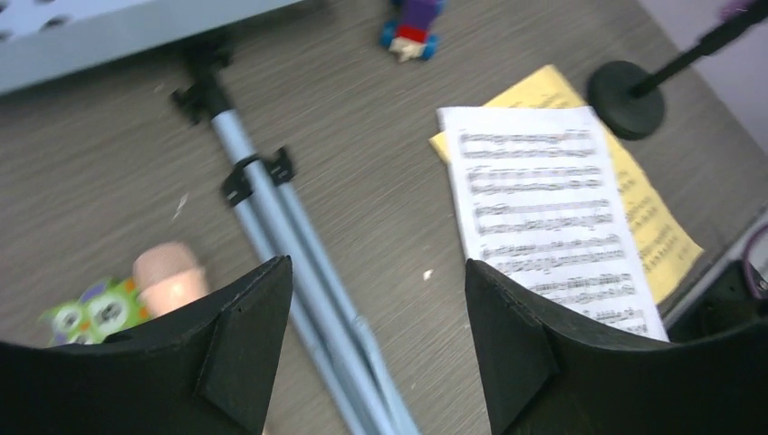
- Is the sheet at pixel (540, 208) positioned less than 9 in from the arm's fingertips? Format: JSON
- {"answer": false}
